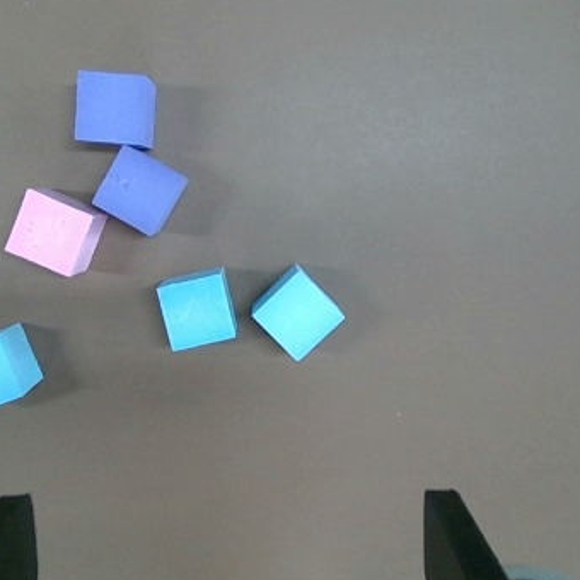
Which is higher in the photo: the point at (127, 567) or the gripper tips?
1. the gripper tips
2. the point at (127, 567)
1.
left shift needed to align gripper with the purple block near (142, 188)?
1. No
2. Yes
2.
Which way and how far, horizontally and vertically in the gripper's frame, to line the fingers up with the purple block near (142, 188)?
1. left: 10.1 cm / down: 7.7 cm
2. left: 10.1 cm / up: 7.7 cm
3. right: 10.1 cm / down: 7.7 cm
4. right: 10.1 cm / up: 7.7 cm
2.
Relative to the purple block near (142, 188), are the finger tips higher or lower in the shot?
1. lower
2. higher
1.
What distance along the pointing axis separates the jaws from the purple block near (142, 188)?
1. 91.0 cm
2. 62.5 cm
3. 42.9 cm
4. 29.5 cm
3.
